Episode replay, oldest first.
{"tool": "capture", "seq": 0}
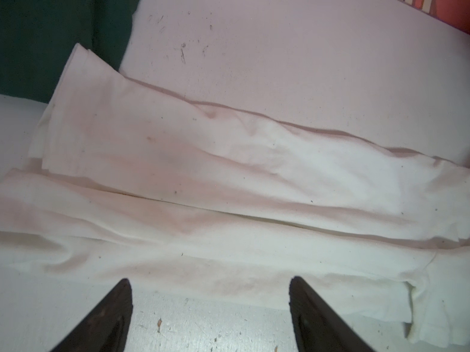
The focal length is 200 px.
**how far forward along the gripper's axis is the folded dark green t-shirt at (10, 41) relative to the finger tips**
126 millimeters

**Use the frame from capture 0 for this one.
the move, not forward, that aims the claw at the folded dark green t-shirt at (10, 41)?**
left: 151 millimeters, up: 106 millimeters

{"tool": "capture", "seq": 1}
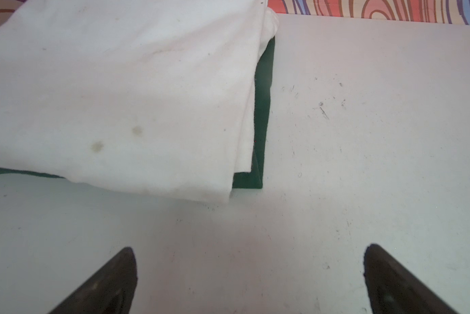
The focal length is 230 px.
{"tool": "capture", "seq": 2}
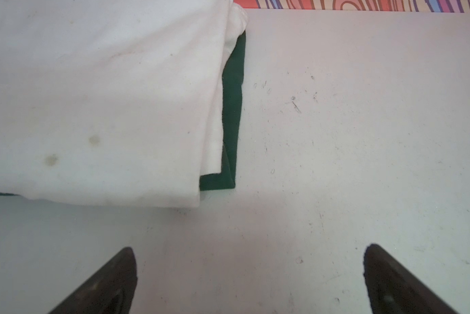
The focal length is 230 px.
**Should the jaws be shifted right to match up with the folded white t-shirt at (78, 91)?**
no

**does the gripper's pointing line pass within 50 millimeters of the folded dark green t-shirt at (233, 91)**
yes

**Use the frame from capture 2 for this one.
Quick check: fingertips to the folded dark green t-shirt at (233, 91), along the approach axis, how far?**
167 millimeters

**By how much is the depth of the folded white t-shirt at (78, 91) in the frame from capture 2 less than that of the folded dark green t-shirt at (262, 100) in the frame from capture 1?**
79 millimeters

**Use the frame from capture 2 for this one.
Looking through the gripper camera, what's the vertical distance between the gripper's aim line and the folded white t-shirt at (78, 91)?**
up: 41 millimeters

